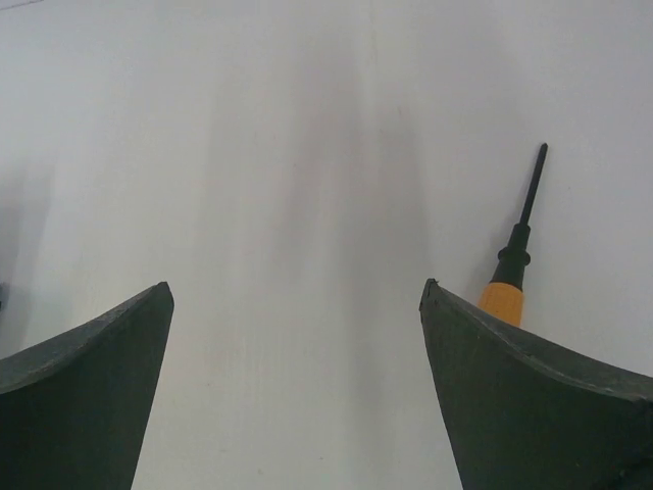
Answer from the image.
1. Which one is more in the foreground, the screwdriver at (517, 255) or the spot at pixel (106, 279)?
That would be the screwdriver at (517, 255).
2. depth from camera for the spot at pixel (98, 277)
27.8 centimeters or so.
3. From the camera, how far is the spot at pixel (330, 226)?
About 26.5 centimeters from the camera.
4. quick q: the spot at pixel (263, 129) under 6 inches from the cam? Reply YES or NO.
NO.
